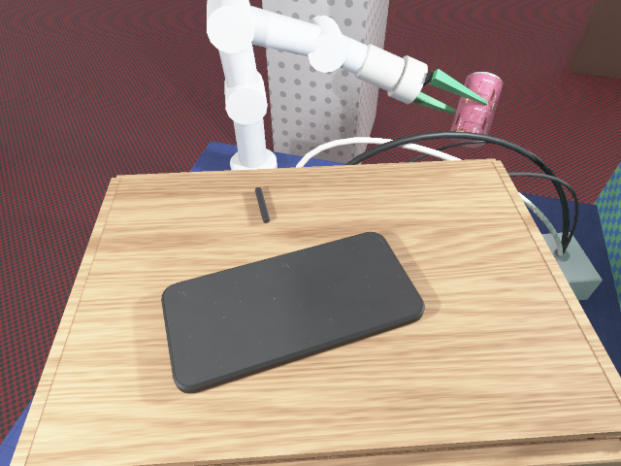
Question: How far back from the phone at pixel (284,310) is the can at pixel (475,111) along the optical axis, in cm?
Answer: 51.7

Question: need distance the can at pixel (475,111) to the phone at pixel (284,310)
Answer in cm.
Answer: 65.8

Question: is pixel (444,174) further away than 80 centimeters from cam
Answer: No

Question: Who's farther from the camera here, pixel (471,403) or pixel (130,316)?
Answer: pixel (130,316)

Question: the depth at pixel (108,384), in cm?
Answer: 25.9

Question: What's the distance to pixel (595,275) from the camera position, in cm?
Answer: 63.4

